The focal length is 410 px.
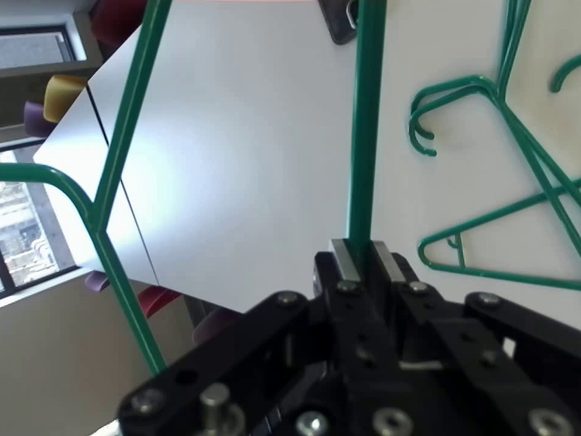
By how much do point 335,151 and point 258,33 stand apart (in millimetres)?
238

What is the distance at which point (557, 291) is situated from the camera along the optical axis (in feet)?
1.522

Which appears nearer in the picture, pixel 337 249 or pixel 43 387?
pixel 337 249

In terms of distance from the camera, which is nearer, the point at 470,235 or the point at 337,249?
the point at 337,249

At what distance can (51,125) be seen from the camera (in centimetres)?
213.8

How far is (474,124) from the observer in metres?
0.468

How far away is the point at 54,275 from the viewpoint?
10.246 ft

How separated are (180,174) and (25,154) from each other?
2615mm

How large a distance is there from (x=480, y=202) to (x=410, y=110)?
0.458 feet

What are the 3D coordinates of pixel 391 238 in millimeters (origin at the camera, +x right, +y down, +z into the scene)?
(148, 31, 613)

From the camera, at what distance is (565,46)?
1.259ft

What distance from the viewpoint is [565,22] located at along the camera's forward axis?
37.8 centimetres

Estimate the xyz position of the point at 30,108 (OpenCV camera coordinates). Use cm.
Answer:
(-137.2, -57.7, 214.1)

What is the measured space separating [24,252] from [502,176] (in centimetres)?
341.0

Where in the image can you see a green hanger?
(368, 122)

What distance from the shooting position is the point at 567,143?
408mm

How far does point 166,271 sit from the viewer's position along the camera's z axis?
4.671 ft

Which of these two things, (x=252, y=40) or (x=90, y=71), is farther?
(x=90, y=71)
